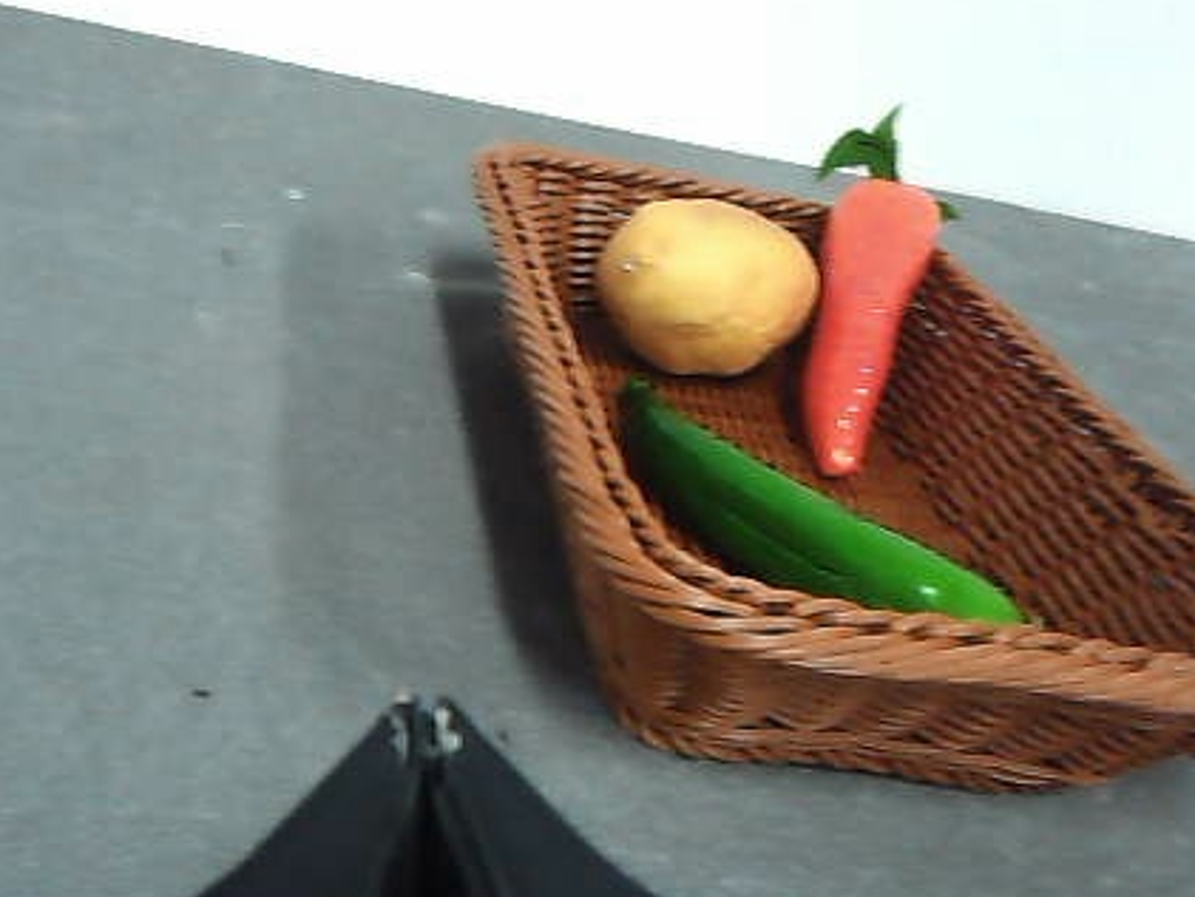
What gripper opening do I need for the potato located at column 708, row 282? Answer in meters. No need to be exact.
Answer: 0.08 m
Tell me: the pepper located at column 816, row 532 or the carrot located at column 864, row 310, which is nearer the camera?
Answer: The pepper
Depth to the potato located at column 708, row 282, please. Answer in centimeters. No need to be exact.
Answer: 44 cm
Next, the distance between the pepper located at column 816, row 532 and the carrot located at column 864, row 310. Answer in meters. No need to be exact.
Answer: 0.15 m
